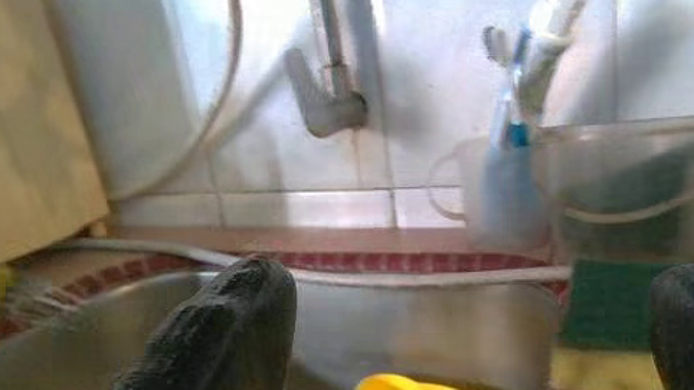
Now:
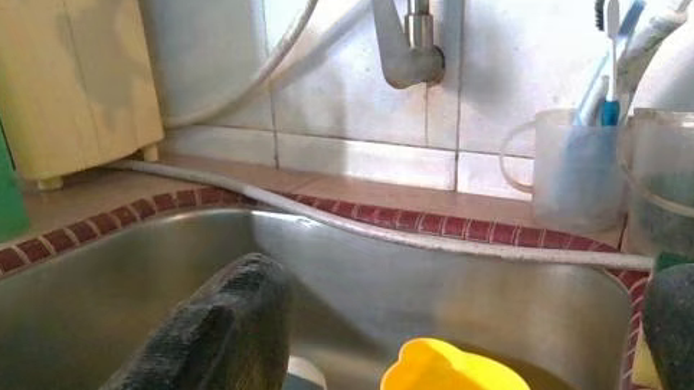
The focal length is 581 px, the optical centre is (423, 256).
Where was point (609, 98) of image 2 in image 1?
[515, 121]
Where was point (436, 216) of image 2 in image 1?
[376, 254]
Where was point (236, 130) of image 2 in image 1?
[180, 196]
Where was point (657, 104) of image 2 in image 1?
[568, 122]
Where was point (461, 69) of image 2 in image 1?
[383, 112]
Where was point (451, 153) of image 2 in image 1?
[384, 192]
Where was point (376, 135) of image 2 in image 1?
[312, 184]
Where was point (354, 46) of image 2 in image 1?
[280, 102]
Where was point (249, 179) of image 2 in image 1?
[196, 242]
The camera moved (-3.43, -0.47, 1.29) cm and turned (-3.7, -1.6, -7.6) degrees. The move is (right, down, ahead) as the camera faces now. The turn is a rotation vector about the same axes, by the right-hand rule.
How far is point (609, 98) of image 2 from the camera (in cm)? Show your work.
In image 1: (515, 121)
Lens distortion: small
Without the rotation = (515, 121) rotated by (3.7, 1.6, 7.6) degrees = (553, 95)
Disparity in x = 553 - 609 = -56 px
Pixels from centre = 553 - 423 = 130 px
Depth = (focal length * move right - pixels from centre * move ahead) / disparity = (581 * (-3.43) - 130 * 1.29) / (-56) = (-1992.83 - 167.7) / (-56) = -2160.53 / (-56) = 38.6 cm
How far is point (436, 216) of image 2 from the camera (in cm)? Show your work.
In image 1: (376, 254)
Lens distortion: small
Without the rotation = (376, 254) rotated by (3.7, 1.6, 7.6) degrees = (395, 211)
Disparity in x = 395 - 436 = -41 px
Pixels from centre = 395 - 423 = -28 px
Depth = (focal length * move right - pixels from centre * move ahead) / disparity = (581 * (-3.43) - (-28) * 1.29) / (-41) = (-1992.83 - (-36.12)) / (-41) = -1956.71 / (-41) = 47.7 cm
